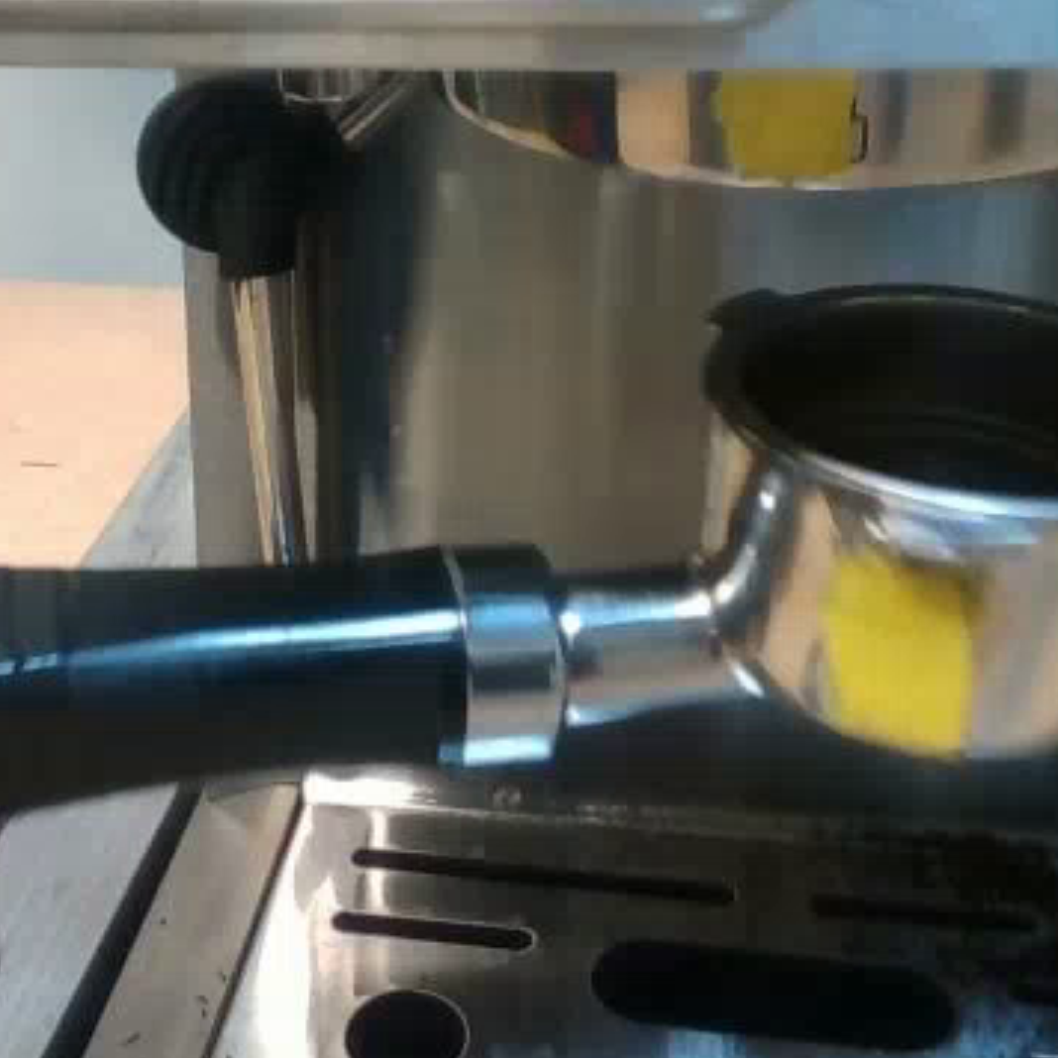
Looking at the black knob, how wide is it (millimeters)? 28 millimetres
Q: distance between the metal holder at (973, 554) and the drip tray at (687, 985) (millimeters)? 130 millimetres
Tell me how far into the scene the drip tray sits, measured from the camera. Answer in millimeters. 295 millimetres
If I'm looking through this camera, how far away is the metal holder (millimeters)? 189 millimetres
